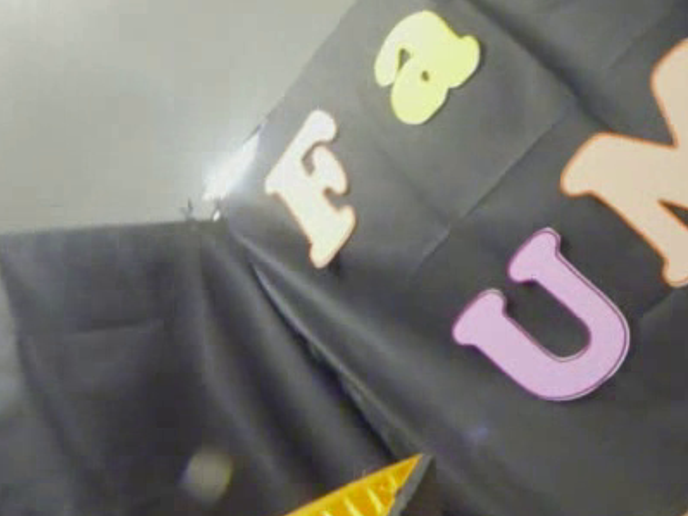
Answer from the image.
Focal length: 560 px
Of point 292,271 and point 242,83, the more distant from the viewpoint is point 242,83.
Point 480,156 sits 40.4 in from the camera.
Between point 594,458 and point 238,206, the one closer to the camera is point 594,458.
The photo places point 469,332 at a depth of 41.9 in.
Between point 292,271 and point 480,156, the distance is 21.6 in.
The vector from point 594,458 to point 238,206 has a length of 42.9 in.
